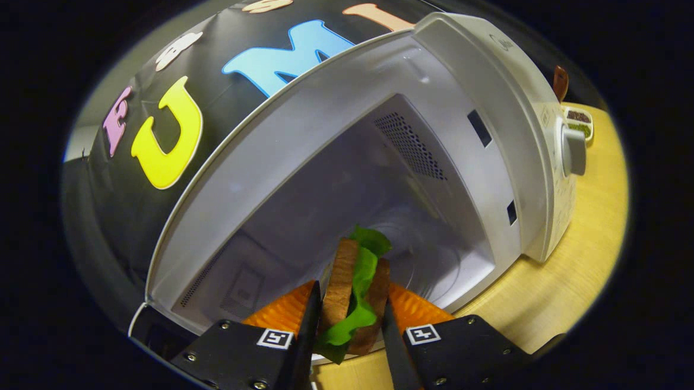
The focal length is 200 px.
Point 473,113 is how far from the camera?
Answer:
It's roughly 71 mm from the lens.
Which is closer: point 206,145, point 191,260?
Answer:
Closer: point 191,260
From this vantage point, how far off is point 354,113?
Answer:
Close to 67 mm.
